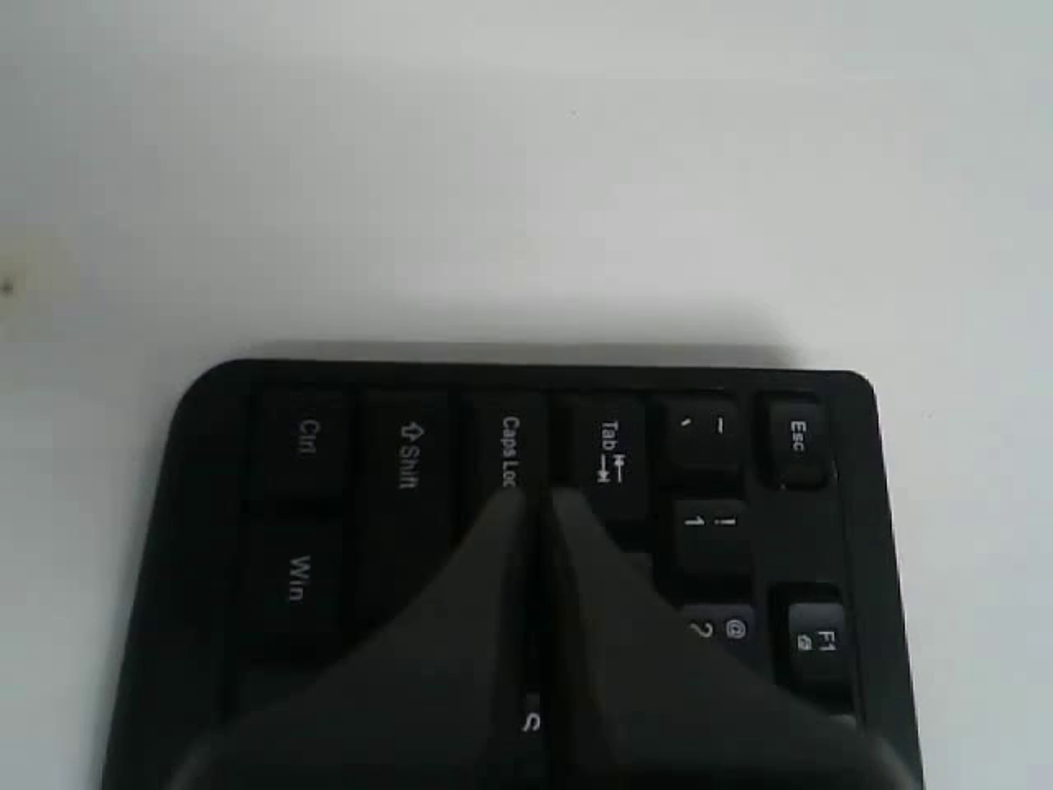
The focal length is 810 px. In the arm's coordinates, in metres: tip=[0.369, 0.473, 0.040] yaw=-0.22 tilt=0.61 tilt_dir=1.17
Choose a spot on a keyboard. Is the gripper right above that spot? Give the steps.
Keyboard: pixel (323, 484)
Spot straight below the gripper: (498, 582)
Error right in the image ≈ -0.035 m
Error up in the image ≈ 0.017 m
Image right, in the arm's axes = (cos(yaw), sin(yaw)) = (cos(-0.22), sin(-0.22)) = (0.976, -0.218)
Image up, in the arm's axes = (-sin(yaw), cos(yaw)) = (0.218, 0.976)
Move = error right × image right + error up × image up = -0.035 × (0.976, -0.218) + 0.017 × (0.218, 0.976) = (-0.030, 0.024) m
New position = tip + move = (0.369, 0.473) + (-0.030, 0.024) = (0.339, 0.497) m
Length of the move = √((-0.030)² + 0.024²) = 0.038 m
Lined up (within 0.02 m)? 0.038 ≥ 0.02, so no
